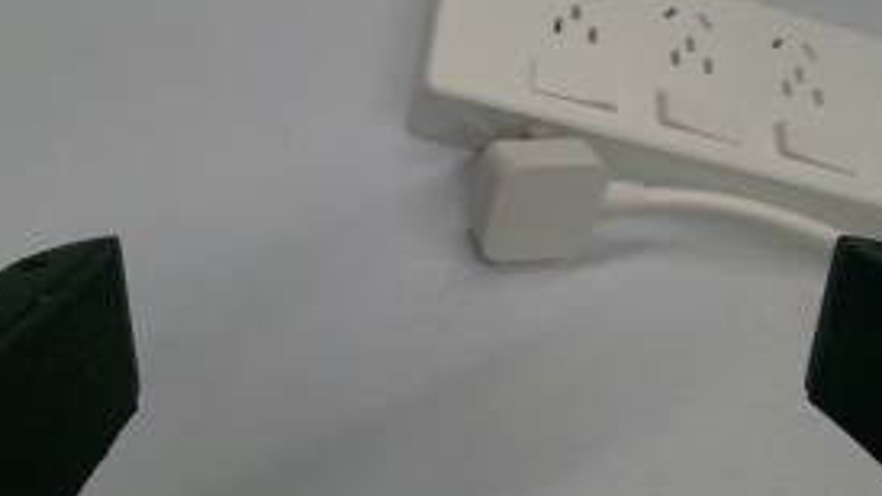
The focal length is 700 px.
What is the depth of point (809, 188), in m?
0.231
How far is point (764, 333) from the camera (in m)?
0.228
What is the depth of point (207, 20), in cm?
24.2
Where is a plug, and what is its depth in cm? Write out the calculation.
Position in the image: (542, 178)
Edge pixels: (471, 201), (600, 201)
Size in pixels = 600 - 471 = 129 px
Real size ≈ 3.8 cm
Distance from the camera = focal length · real size / size in pixels = 700 · 3.8 / 129 = 20.6 cm
